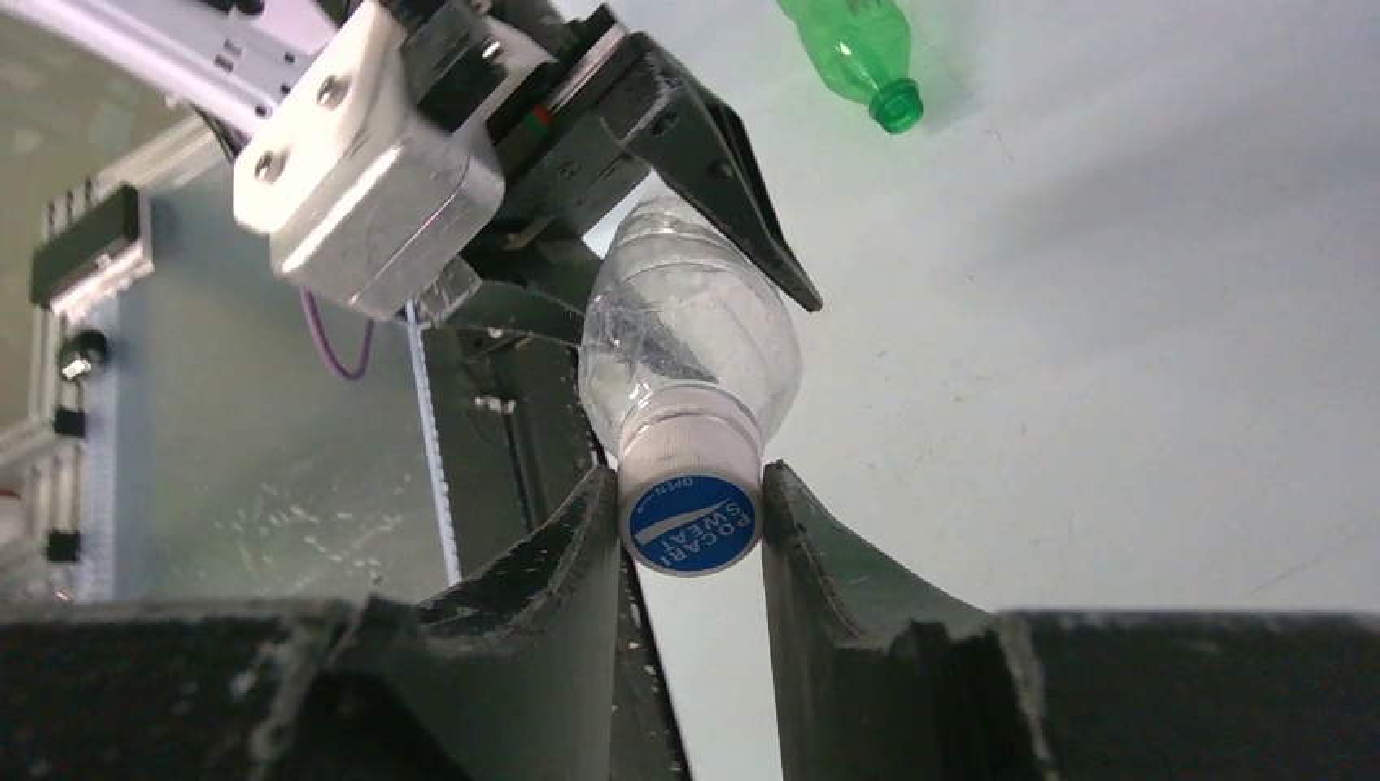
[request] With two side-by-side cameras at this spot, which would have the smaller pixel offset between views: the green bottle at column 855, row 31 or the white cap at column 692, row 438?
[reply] The green bottle.
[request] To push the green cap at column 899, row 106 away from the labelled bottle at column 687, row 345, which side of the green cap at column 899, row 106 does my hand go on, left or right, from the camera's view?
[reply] Left.
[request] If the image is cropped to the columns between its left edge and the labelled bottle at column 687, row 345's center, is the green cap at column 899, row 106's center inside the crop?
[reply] No.
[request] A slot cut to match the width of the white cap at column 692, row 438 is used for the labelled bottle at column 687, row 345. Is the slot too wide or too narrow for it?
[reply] Too narrow.
